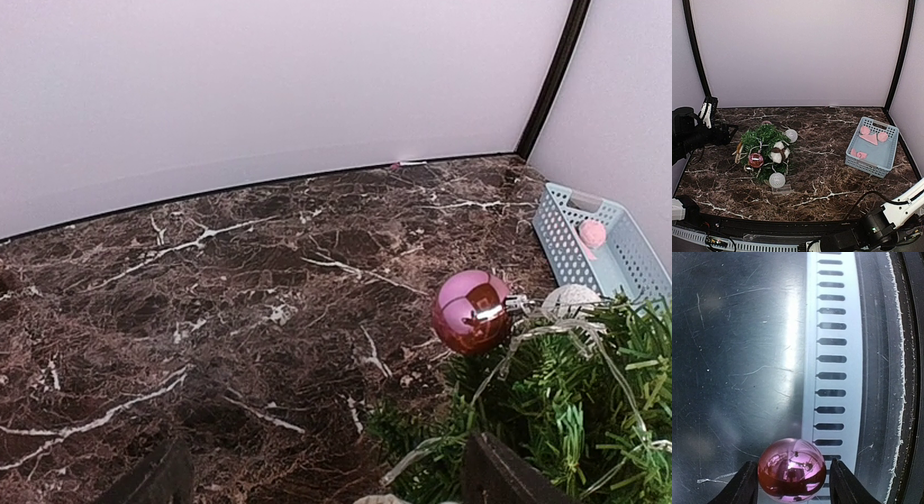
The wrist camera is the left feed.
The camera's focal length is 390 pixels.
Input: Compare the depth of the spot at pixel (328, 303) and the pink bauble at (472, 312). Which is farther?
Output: spot at pixel (328, 303)
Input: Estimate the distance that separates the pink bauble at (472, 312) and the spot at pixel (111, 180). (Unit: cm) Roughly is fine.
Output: 53
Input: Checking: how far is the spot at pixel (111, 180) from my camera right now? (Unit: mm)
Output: 502
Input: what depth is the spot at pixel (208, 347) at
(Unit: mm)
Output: 384
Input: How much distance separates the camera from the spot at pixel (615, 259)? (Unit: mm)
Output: 616
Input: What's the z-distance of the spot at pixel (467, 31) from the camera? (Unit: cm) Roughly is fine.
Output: 60
